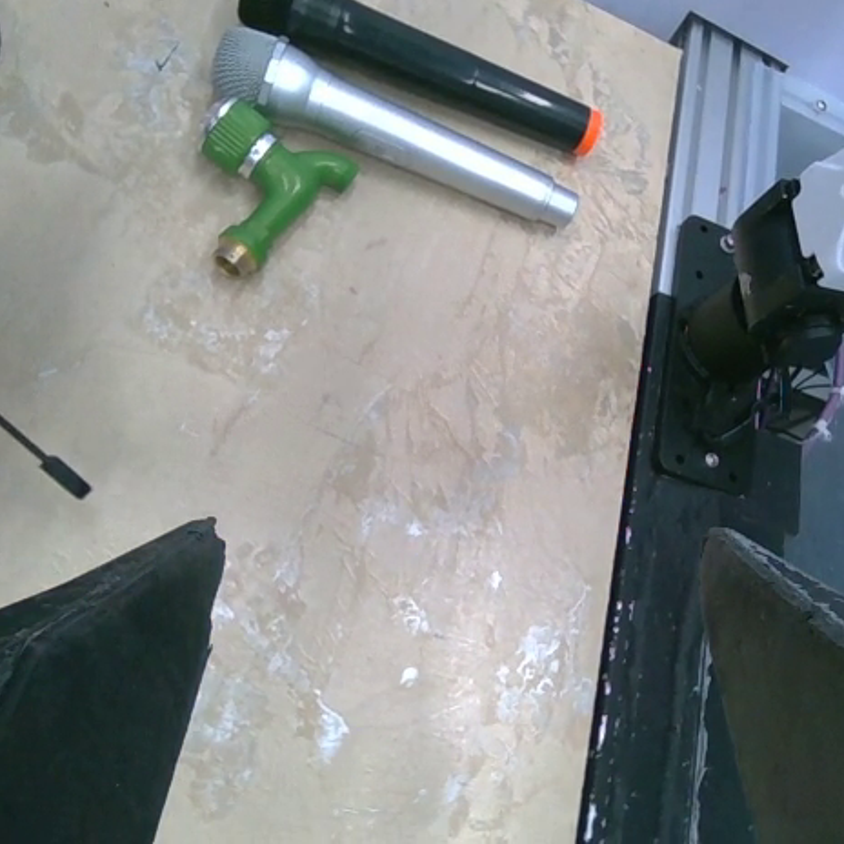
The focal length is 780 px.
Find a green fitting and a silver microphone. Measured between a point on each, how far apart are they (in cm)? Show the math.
Green fitting: at (242, 148), depth ≈ 43.3 cm
Silver microphone: at (268, 75), depth ≈ 43.7 cm
Difference in the image plane ≈ 4.4 cm
Depth difference = 43.7 − 43.3 = 0.4 cm
Total distance = √(difference in the image plane² + depth difference²) = √(4.4² + 0.4²) = 4.4 cm
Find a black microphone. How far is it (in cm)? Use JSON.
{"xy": [295, 8], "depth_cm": 45.9}
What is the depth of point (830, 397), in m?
0.562
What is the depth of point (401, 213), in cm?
49.1
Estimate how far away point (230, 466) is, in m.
0.406
